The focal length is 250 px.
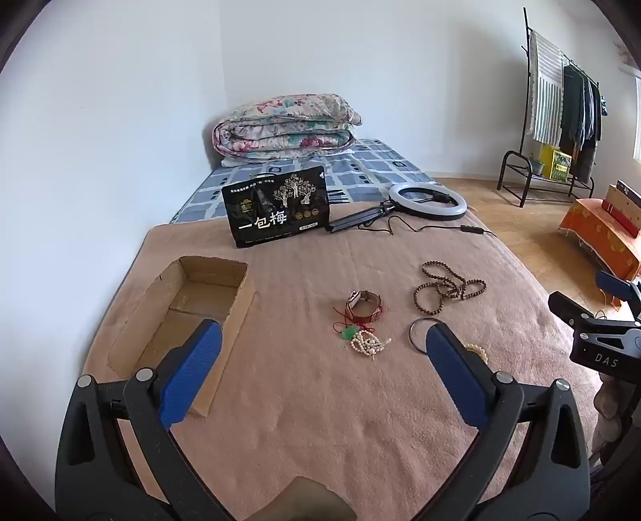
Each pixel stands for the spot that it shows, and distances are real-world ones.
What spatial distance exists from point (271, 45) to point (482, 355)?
1.80 m

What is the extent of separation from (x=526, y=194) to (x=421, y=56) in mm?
1256

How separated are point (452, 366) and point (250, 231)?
515mm

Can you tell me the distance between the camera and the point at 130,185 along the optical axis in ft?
1.68

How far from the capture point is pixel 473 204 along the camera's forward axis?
1.42m

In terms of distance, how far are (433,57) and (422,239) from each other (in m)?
1.63

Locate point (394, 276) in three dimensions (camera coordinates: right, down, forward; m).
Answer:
(0.139, 0.045, 0.454)

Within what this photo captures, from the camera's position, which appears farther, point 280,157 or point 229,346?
point 280,157

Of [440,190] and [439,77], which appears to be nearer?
[440,190]

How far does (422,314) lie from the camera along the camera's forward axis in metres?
0.38

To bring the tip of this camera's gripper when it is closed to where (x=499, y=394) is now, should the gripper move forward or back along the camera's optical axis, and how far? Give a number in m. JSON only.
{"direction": "back", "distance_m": 0.076}

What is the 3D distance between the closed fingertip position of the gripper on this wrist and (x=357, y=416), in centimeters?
21.2

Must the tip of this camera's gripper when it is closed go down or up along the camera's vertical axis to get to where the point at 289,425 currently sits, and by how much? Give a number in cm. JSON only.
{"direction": "down", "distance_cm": 17.6}

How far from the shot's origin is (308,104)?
1016 mm

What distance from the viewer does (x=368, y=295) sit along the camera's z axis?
0.41 metres

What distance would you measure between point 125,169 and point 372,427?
30.37 inches

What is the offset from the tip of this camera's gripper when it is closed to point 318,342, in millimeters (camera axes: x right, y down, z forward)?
(-4, 97, 218)

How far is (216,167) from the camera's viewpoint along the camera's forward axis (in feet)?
3.96

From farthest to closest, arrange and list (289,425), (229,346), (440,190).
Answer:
(440,190)
(229,346)
(289,425)

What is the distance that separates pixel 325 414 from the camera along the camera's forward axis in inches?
10.14

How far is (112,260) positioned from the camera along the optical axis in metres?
0.44

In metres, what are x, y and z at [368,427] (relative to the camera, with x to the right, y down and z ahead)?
(0.057, 0.211, 0.241)

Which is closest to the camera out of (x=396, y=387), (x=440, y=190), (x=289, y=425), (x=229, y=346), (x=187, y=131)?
(x=289, y=425)

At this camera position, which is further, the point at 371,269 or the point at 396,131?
the point at 396,131

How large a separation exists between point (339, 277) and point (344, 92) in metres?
1.45

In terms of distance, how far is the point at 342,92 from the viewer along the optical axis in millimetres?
1386

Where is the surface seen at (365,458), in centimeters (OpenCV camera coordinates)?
(5.1, 23.6, 20.8)
